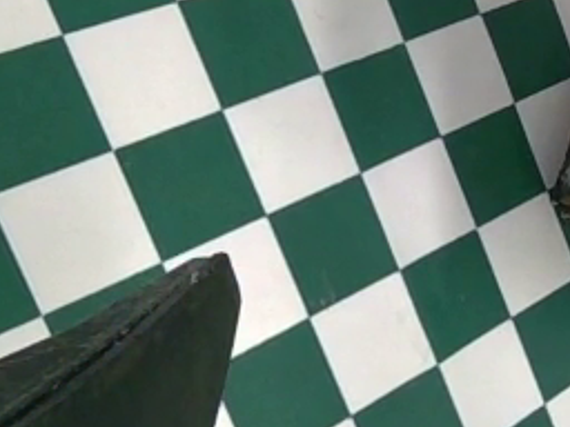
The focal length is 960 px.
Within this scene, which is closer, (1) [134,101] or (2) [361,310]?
(1) [134,101]

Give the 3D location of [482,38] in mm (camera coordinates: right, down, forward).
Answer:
(75, -67, 358)

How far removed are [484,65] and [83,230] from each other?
0.517 ft

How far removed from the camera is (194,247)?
313 millimetres

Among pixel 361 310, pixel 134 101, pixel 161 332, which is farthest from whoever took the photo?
pixel 361 310

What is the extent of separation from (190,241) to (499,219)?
0.390 ft

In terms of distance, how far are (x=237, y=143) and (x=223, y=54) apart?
0.096ft

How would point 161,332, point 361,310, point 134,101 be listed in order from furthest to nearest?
point 361,310 → point 134,101 → point 161,332

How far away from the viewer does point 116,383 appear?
10.8 cm

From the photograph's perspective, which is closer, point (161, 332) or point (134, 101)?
point (161, 332)

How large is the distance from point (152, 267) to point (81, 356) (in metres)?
0.201

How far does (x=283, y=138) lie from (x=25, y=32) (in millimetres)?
85

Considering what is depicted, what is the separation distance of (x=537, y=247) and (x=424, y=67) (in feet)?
0.274

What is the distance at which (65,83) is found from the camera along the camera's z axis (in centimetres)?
30.0

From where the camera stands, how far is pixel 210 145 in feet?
1.037

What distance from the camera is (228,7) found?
320 mm

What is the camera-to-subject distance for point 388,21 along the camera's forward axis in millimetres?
343

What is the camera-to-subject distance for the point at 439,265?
1.136 ft

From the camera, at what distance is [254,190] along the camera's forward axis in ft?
1.053

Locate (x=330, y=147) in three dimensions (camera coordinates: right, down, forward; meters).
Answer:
(0.017, -0.023, 0.332)

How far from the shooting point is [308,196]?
0.328 m

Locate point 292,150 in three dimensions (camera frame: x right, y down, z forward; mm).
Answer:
(4, -21, 327)
